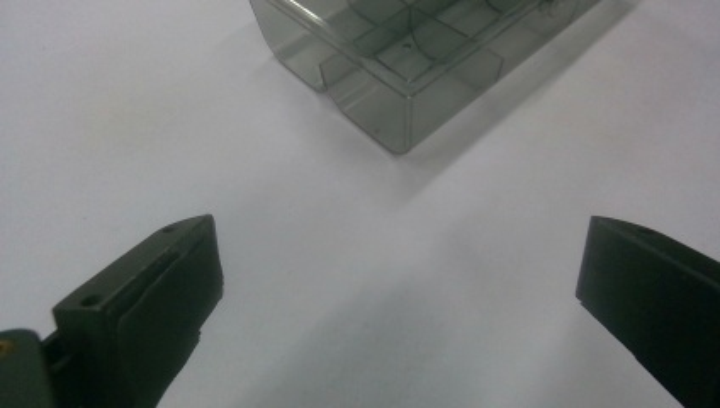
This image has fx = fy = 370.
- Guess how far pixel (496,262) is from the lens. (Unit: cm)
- 14.7 centimeters
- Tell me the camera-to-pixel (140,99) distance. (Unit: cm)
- 21.6 centimeters
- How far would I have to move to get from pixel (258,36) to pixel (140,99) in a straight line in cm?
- 8.2 centimeters
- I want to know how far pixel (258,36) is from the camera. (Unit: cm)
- 23.6 centimeters
